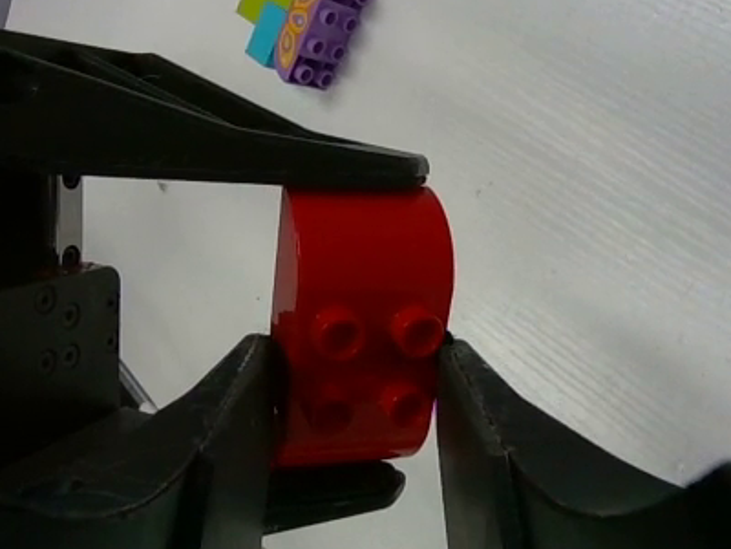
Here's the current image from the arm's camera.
Question: Who's farther from the camera here, the red brick at [359, 319] or the point at [169, 484]?
A: the red brick at [359, 319]
B: the point at [169, 484]
Answer: A: the red brick at [359, 319]

Question: For the point at [497, 118] and the point at [328, 167], which is farther from the camera?
A: the point at [497, 118]
B: the point at [328, 167]
Answer: A: the point at [497, 118]

Question: please estimate depth for the point at [293, 366]
A: 228 mm
B: 137 mm
Answer: B: 137 mm

Question: How much more distant than the point at [211, 129] is the point at [519, 50]?
A: 906 mm
B: 91 mm
C: 195 mm
D: 421 mm
Answer: C: 195 mm

Question: Need depth of the point at [593, 346] from the camera.
A: 309 mm
B: 50 mm
C: 168 mm
D: 91 mm
Answer: A: 309 mm

Question: Now find how far the point at [328, 167] is from the red brick at [359, 319].
A: 29 mm
B: 13 mm
Answer: A: 29 mm

